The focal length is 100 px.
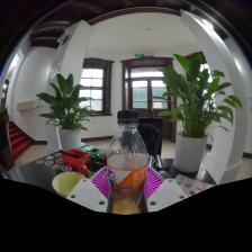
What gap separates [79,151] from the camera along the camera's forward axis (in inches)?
18.10

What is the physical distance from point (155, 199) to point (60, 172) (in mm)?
429

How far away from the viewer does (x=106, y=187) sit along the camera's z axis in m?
0.09

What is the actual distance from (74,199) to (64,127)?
0.62 m

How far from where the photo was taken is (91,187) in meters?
0.08

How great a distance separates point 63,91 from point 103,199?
0.68 m

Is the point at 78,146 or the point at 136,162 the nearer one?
the point at 136,162

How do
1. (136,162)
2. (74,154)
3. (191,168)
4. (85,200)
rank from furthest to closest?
1. (74,154)
2. (191,168)
3. (136,162)
4. (85,200)

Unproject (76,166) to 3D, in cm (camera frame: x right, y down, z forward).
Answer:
(-22.7, 19.0, 37.9)

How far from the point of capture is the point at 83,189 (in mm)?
71

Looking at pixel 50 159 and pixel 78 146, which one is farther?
pixel 78 146

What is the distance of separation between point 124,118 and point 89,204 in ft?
0.32

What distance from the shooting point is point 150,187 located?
85 millimetres

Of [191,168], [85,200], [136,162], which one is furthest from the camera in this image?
[191,168]

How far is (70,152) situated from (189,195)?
22.65 inches

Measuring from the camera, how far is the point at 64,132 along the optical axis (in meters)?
0.52

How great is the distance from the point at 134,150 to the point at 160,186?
0.159ft

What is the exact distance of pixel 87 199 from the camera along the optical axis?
58 millimetres

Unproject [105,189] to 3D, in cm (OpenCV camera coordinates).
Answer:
(-2.2, 6.5, 8.3)

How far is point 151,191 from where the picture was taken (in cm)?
7.7

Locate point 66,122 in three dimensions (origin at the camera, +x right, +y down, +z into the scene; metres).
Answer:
(-0.391, -0.022, 0.560)

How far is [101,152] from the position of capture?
497 millimetres
